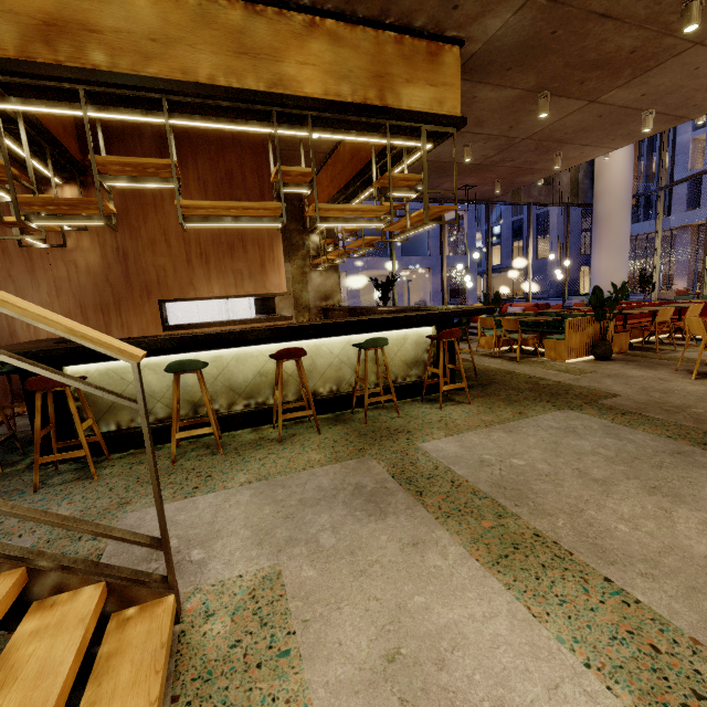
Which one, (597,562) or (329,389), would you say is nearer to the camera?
(597,562)

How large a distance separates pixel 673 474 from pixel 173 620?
336 cm

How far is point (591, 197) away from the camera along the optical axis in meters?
14.6

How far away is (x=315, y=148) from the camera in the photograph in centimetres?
745

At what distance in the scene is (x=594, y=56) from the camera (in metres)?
5.05

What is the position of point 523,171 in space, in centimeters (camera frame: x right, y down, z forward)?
(477, -511, 994)

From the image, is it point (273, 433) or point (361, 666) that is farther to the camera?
point (273, 433)

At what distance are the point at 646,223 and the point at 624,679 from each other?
43921mm

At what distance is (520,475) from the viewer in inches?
109

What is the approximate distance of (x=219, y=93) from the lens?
3633 mm

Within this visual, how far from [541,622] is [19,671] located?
1.98m

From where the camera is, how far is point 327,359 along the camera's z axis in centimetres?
461

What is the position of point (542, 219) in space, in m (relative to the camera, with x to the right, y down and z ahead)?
(25.81, -18.28, 48.16)

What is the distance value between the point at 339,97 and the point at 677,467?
4.88 m

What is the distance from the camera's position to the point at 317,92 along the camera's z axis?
13.2 ft

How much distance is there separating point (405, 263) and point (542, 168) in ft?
69.4

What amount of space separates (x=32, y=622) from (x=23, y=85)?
4.39m

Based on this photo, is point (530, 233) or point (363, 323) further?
point (530, 233)

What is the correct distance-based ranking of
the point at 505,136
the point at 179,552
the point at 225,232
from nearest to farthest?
1. the point at 179,552
2. the point at 225,232
3. the point at 505,136

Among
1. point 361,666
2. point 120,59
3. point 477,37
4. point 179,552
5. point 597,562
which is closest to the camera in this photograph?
point 361,666

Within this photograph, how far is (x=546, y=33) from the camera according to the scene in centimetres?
451

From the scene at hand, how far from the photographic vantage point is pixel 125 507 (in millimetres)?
2707

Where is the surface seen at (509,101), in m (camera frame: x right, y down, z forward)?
(2.69, -4.35, 6.09)
